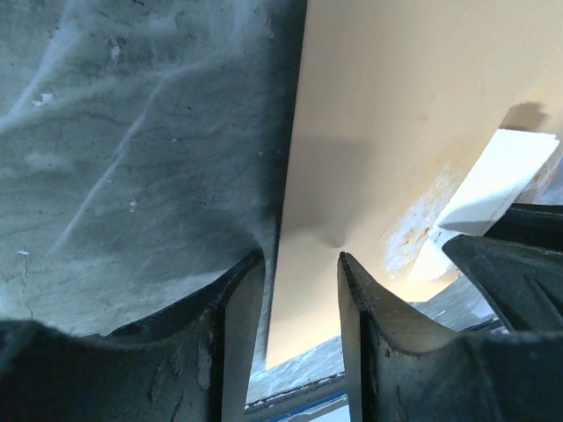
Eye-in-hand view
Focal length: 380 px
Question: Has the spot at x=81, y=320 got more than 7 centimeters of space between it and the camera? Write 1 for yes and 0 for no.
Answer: 1

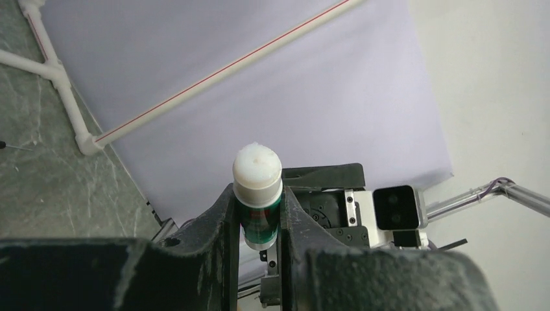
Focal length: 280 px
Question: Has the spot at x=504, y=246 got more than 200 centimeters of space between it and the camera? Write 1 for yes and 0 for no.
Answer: 0

